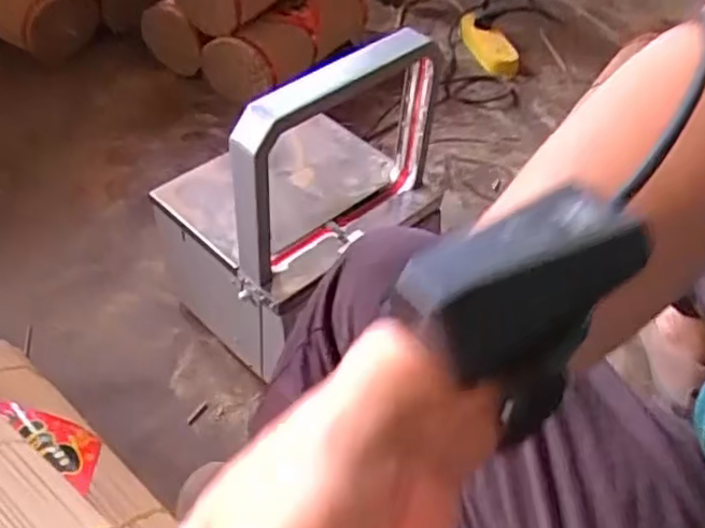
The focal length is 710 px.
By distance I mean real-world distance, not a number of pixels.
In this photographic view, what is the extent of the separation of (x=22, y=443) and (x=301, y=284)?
0.302m

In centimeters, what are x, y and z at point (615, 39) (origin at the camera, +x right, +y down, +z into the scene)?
(69.2, -59.6, 196.7)

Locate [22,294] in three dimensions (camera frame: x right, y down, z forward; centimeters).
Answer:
(-47.9, 4.4, 99.5)

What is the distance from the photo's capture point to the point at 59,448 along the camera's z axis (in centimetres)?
65.4

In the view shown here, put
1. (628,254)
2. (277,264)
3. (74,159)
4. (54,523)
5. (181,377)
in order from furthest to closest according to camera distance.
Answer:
(74,159) → (181,377) → (277,264) → (54,523) → (628,254)

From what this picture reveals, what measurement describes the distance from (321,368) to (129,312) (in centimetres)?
59.5

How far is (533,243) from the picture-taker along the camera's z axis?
0.624 feet

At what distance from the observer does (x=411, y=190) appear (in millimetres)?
850

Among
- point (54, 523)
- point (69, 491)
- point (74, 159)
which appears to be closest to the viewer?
point (54, 523)

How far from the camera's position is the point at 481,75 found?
1.459 metres

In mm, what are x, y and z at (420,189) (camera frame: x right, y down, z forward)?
(78, -88, 857)

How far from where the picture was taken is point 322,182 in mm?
860

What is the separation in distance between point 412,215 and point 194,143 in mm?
514

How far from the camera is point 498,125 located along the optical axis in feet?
4.483

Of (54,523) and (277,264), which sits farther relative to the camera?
(277,264)

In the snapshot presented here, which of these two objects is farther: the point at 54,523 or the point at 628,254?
the point at 54,523

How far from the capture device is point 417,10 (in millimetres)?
1700

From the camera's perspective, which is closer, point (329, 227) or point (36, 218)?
point (329, 227)

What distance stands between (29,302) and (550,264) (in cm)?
96.6

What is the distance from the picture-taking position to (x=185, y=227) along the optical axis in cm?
79.1

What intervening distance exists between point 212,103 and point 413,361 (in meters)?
1.202

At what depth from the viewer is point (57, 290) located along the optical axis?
39.57 inches

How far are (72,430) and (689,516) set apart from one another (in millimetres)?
576
